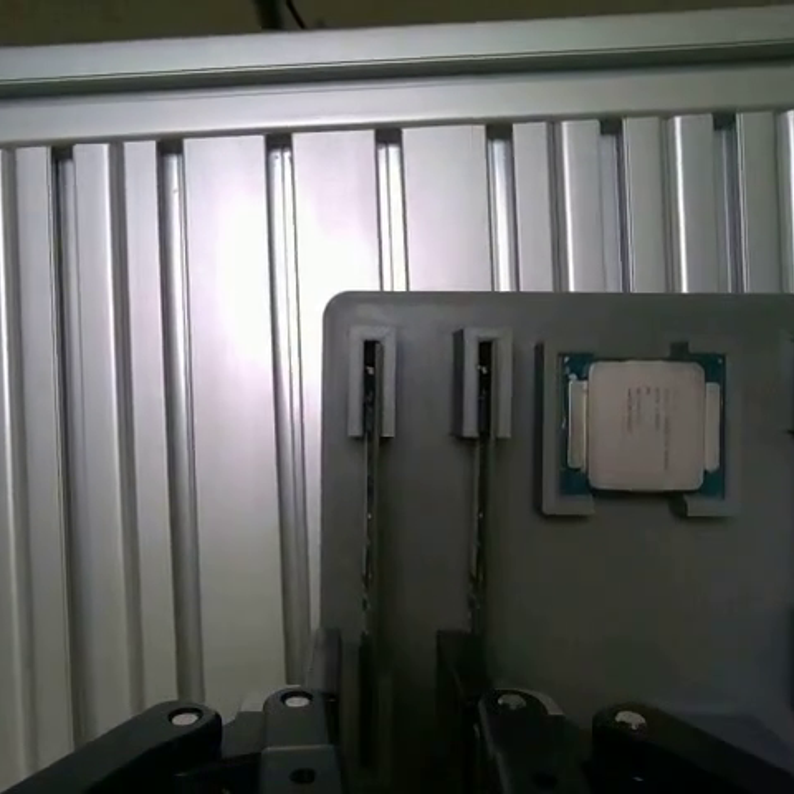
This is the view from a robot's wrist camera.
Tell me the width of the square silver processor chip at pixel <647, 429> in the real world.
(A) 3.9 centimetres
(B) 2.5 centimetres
A
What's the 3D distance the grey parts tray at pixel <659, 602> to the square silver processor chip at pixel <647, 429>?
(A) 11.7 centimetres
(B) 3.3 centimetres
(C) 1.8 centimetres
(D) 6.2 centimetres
D
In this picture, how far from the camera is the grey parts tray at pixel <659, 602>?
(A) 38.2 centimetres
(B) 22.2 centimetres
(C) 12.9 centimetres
B
